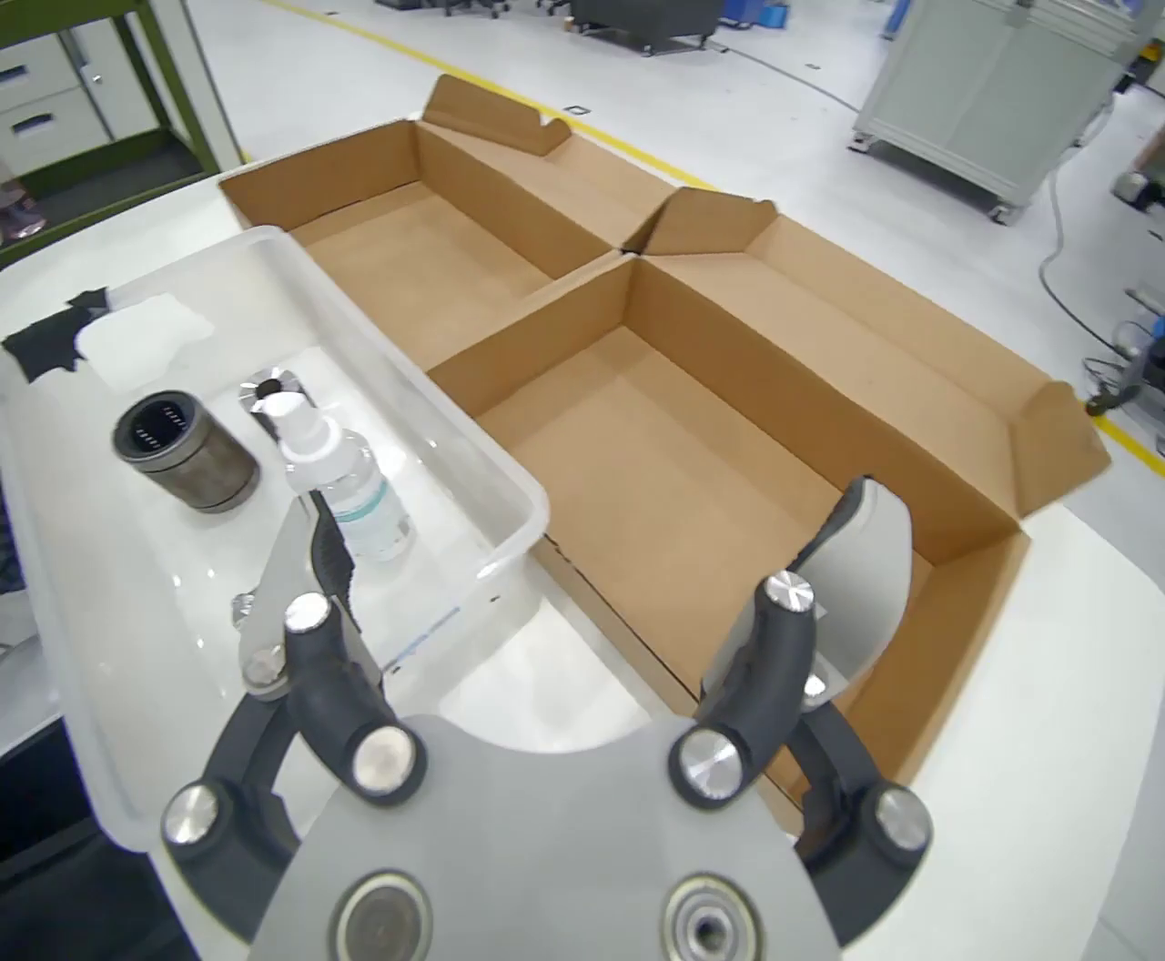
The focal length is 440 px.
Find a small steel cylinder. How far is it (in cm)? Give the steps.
Position in the image: (207, 451)
Edge pixels: (163, 488), (212, 416)
Size in pixels = √((212 − 163)² + (488 − 416)²) = 87 px
Physical size ≈ 5.1 cm
Depth = focal length × physical size / size in pixels = 440 × 5.1 / 87 = 25.8 cm
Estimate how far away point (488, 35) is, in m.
2.95
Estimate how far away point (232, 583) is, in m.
0.27
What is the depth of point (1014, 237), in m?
1.78
